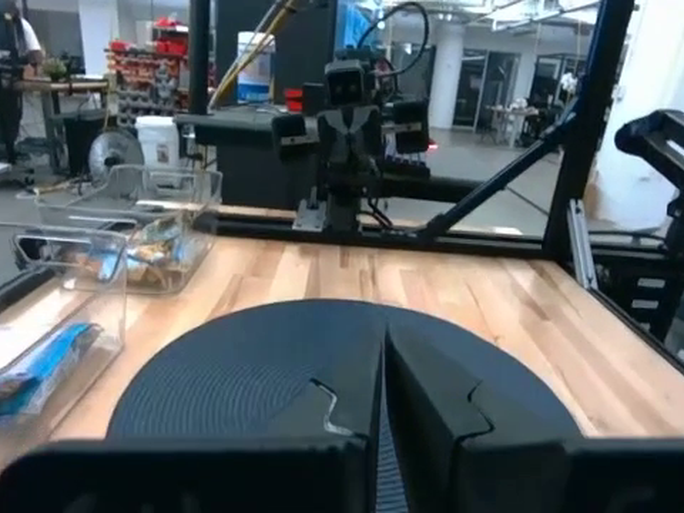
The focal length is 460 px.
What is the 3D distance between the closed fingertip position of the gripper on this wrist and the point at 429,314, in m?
0.358

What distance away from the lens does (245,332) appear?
39.6cm

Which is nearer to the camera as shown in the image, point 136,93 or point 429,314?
point 429,314

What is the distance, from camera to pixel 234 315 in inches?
16.62

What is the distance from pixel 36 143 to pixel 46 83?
53.4 cm

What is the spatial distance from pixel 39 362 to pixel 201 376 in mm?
124

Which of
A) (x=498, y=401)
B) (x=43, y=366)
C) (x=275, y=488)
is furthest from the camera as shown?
(x=43, y=366)

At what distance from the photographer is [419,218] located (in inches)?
26.63

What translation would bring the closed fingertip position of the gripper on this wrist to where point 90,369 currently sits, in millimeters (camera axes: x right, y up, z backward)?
(-196, -64, -229)

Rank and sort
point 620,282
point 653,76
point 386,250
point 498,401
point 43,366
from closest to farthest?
point 498,401
point 43,366
point 386,250
point 620,282
point 653,76

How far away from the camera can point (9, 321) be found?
39.1cm

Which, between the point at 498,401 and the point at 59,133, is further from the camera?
the point at 59,133

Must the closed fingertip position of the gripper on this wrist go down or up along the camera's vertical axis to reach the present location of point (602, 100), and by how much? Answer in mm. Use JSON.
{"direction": "up", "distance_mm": 243}

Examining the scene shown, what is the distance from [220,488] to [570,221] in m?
0.720

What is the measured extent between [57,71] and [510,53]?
11.022ft

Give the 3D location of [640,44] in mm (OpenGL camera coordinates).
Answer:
(1933, 1371, -2981)

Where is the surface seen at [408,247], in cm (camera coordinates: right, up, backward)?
(8.8, 1.2, -61.5)

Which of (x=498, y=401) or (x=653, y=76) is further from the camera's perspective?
(x=653, y=76)

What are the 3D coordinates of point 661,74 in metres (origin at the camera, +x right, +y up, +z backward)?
(2.069, 1.175, -2.976)

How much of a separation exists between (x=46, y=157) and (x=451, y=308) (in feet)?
13.319

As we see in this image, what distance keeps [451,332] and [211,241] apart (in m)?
0.313

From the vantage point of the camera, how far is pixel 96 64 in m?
3.832

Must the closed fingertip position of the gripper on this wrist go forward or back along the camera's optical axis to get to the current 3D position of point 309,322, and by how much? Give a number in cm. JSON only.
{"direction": "forward", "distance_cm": 30.8}

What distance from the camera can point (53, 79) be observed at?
11.140ft

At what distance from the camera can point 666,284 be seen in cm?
77.6

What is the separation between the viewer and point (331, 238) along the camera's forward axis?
0.614m

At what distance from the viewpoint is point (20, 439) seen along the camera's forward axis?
28.0 cm
